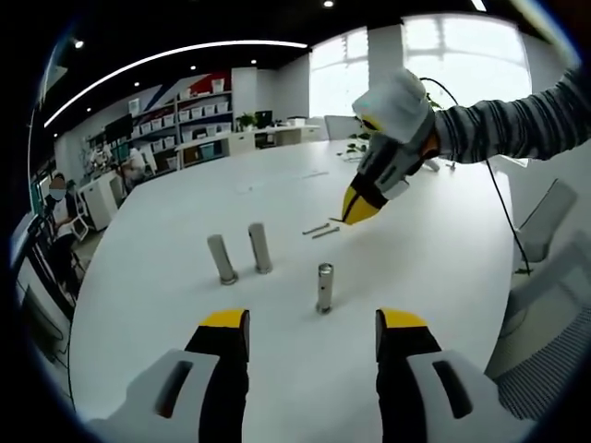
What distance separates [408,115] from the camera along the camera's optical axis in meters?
0.145

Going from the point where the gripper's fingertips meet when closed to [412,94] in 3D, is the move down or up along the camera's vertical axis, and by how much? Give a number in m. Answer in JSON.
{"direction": "up", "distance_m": 0.178}

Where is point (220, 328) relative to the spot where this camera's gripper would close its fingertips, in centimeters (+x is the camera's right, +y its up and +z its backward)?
(-4.6, 0.9, 3.7)

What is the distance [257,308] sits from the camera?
199 millimetres

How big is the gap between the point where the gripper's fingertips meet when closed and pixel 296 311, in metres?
0.089

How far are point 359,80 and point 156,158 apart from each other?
4.833m

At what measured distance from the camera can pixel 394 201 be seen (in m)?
0.427

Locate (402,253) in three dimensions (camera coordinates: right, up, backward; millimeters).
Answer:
(144, -41, -271)

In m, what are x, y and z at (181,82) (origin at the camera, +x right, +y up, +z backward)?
(-3.278, 3.739, -3.218)

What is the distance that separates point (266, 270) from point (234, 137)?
2752mm

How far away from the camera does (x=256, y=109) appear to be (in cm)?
456.0

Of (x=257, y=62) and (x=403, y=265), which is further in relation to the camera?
(x=257, y=62)

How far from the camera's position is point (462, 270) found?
8.82 inches

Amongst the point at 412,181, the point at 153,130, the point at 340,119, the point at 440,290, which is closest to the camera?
the point at 440,290

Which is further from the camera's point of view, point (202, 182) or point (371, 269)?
point (202, 182)

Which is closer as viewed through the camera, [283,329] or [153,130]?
[283,329]

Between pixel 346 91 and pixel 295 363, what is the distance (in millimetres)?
3785

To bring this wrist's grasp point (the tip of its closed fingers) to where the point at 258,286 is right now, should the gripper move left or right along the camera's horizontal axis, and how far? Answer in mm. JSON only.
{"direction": "left", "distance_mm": 64}

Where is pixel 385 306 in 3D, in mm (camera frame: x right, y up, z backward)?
(88, -91, -194)

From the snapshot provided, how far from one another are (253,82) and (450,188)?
5546 millimetres

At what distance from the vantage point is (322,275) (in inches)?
6.53

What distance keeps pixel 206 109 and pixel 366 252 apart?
525.3 centimetres

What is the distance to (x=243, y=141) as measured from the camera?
2.520 m

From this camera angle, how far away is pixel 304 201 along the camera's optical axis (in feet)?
1.398

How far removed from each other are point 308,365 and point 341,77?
395.6cm

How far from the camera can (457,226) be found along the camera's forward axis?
32.8 cm

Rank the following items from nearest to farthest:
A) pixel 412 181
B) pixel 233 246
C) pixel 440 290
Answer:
pixel 440 290, pixel 233 246, pixel 412 181
